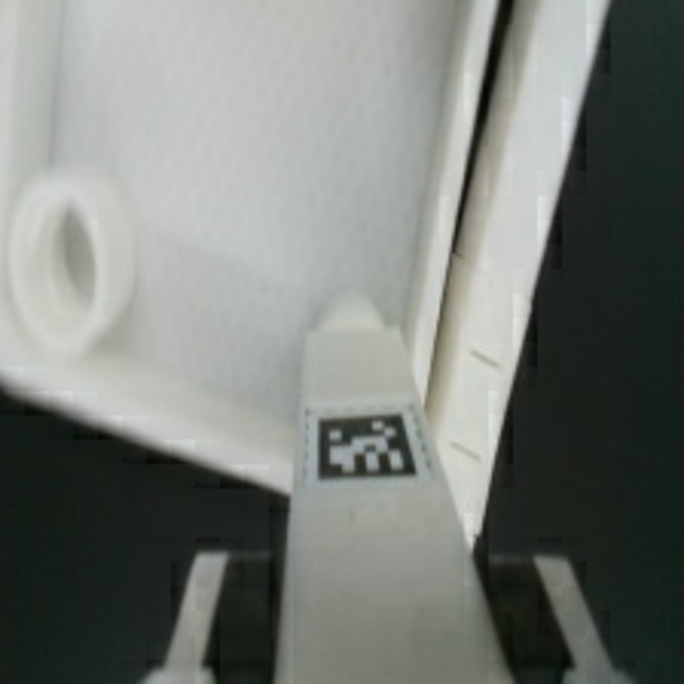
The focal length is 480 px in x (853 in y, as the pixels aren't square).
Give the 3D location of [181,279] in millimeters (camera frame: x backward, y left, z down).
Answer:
(-182, 62, -12)

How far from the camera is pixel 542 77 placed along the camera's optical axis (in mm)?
154

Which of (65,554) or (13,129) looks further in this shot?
(65,554)

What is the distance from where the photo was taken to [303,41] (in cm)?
17.3

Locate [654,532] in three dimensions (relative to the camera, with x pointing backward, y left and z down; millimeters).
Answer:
(-203, -129, 46)

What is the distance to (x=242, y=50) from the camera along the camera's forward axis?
0.568 ft

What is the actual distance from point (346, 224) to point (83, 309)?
9.5 centimetres

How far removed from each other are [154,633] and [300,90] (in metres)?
0.139

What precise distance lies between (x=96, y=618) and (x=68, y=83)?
0.120 m

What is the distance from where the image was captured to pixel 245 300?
0.184 m

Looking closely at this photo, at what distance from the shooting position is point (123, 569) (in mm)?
199

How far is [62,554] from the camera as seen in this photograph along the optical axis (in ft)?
0.650

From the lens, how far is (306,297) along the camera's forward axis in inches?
7.26

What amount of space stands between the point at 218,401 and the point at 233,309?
0.021 meters

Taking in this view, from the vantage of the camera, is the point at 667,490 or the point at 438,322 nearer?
the point at 438,322

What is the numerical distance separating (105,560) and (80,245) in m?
0.074

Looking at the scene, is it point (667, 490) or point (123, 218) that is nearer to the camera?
point (123, 218)

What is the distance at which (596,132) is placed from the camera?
0.602 feet

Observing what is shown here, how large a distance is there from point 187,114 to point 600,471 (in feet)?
0.593

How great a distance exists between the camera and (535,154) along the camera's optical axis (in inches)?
6.16

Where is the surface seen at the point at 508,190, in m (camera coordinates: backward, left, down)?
(-0.158, -0.053, -0.027)
